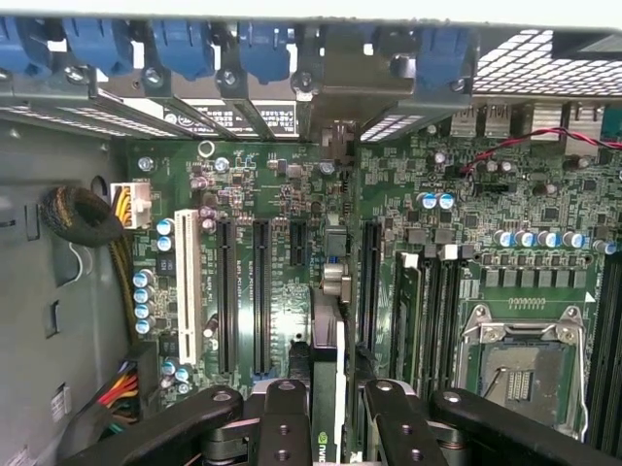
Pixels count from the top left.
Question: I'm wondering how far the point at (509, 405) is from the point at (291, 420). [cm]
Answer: 20.1 centimetres

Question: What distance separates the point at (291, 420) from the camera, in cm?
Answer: 8.9 centimetres

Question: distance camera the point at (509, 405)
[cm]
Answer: 23.3 centimetres

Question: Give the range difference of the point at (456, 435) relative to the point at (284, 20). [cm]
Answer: 3.2 centimetres

